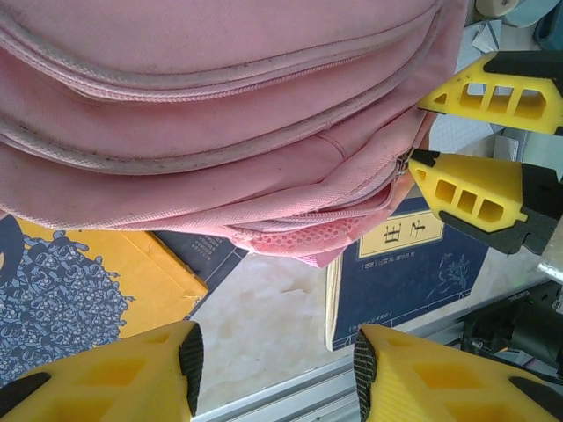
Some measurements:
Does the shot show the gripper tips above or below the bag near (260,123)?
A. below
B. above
A. below

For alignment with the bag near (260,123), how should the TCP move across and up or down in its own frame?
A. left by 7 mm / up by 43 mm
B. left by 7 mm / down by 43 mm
A. left by 7 mm / up by 43 mm

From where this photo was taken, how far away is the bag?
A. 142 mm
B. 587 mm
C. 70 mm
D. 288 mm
A. 142 mm

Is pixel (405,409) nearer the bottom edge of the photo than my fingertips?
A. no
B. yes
B. yes

